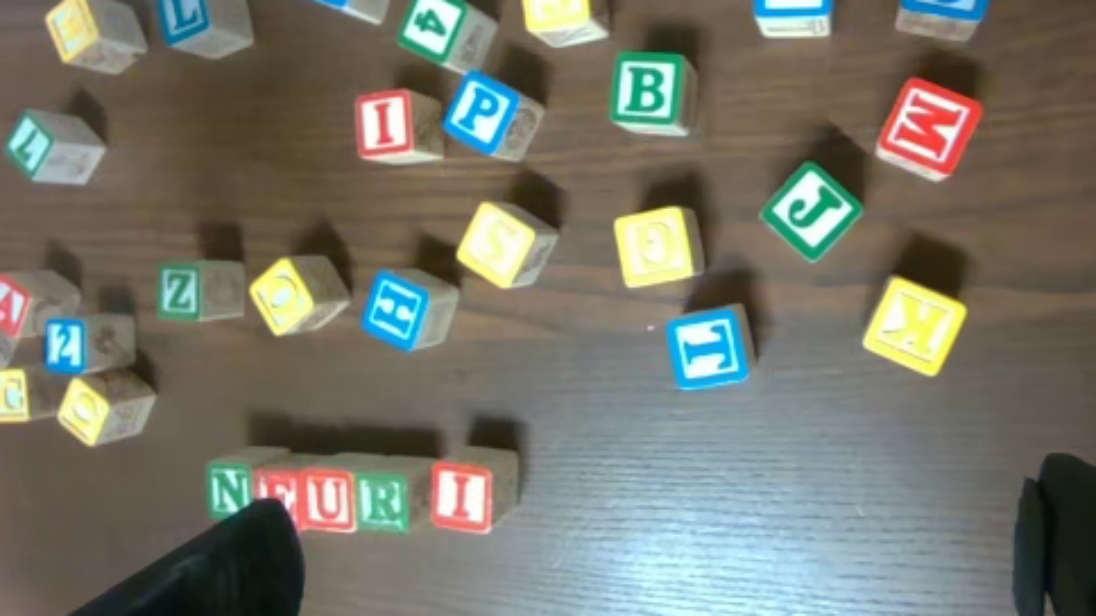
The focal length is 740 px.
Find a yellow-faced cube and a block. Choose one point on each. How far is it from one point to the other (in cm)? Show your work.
Yellow-faced cube: at (660, 247), depth ≈ 31.1 cm
Block: at (915, 320), depth ≈ 28.3 cm
Gap in the image plane ≈ 10.2 cm
Depth gap = 31.1 - 28.3 = 2.8 cm
Distance = √(gap in the image plane² + depth gap²) = √(10.2² + 2.8²) = 10.6 cm
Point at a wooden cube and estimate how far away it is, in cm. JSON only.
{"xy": [96, 35], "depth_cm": 39.3}
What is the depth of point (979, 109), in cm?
27.4
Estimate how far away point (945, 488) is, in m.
0.31
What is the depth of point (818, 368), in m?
0.32
